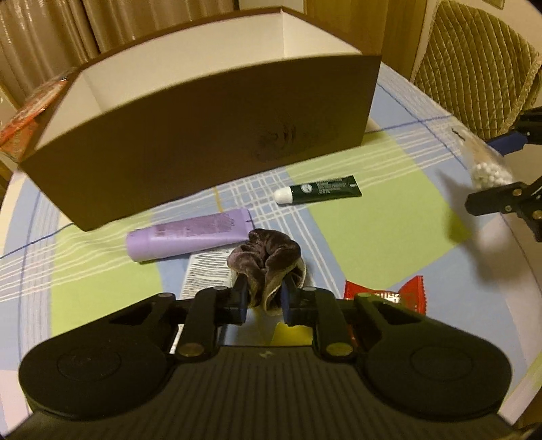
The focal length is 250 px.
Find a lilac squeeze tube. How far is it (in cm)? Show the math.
Position in the image: (188, 235)
Endpoints: (186, 219), (193, 252)
Size in the image = sqrt((193 - 186)**2 + (252 - 219)**2) = 34 px
Actual size ~ 2.8 cm
Depth = focal length * actual size / size in the image = 250 * 2.8 / 34 = 20.6 cm
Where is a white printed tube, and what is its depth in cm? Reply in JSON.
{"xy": [207, 276], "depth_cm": 18.9}
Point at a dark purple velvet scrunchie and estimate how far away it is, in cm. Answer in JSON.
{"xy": [268, 250], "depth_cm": 15.1}
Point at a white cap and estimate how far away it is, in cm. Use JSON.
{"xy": [283, 196], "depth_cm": 22.4}
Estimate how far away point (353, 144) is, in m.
0.265
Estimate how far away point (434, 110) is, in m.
0.313
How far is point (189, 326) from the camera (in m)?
0.072
